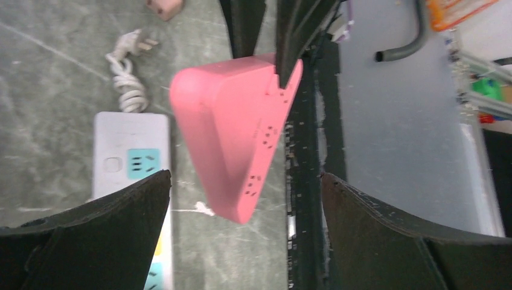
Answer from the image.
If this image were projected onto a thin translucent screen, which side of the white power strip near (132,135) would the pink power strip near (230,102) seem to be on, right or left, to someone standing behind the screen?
Left

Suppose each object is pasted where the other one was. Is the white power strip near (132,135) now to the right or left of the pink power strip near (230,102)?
Right

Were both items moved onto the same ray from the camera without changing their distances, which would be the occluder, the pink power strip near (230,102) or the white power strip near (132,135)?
The pink power strip

